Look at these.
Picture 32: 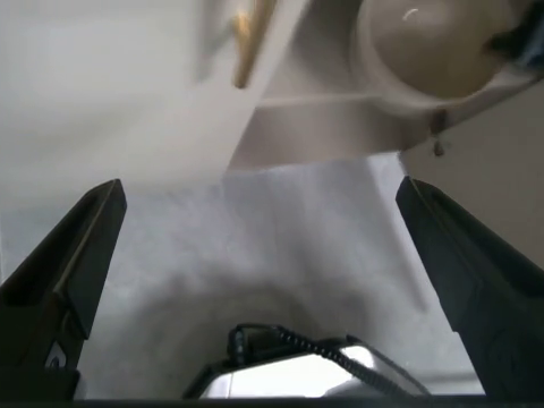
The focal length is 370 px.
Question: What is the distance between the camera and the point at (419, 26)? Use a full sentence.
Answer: By my estimate, the point at (419, 26) is 0.41 metres from the camera.

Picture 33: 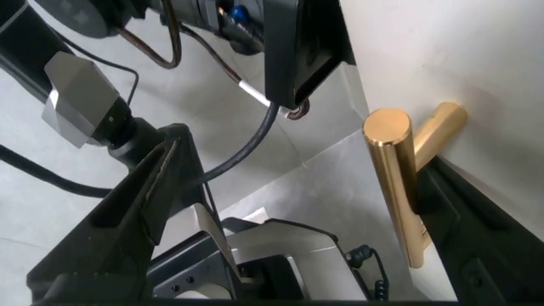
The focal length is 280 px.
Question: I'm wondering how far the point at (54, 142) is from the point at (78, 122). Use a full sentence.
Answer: The actual distance between the point at (78, 122) and the point at (54, 142) is close to 0.35 metres.

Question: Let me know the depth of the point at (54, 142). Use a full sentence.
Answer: The camera depth at the point at (54, 142) is 0.63 metres.

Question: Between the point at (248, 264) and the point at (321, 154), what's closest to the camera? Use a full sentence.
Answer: Depth-wise, of the point at (248, 264) and the point at (321, 154), the nearer is the point at (248, 264).

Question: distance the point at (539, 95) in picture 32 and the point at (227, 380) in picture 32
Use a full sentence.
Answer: The distance of the point at (539, 95) in picture 32 from the point at (227, 380) in picture 32 is about 0.60 metres.

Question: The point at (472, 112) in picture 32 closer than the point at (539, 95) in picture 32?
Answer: No

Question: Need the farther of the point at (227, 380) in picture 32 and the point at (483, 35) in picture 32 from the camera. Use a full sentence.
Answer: For the point at (227, 380) in picture 32 versus the point at (483, 35) in picture 32, the deeper object is the point at (227, 380) in picture 32.

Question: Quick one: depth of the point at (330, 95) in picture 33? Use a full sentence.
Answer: The estimated depth of the point at (330, 95) in picture 33 from the camera is 0.82 metres.

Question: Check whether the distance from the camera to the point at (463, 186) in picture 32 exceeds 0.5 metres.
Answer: Yes

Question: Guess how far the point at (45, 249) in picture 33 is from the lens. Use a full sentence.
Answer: Along the camera's viewing axis, the point at (45, 249) in picture 33 is 0.85 metres out.

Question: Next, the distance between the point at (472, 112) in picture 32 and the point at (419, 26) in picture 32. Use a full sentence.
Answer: The vector from the point at (472, 112) in picture 32 to the point at (419, 26) in picture 32 has a length of 0.29 metres.

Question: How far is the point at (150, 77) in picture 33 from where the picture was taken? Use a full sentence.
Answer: The distance between the lens and the point at (150, 77) in picture 33 is 0.63 metres.

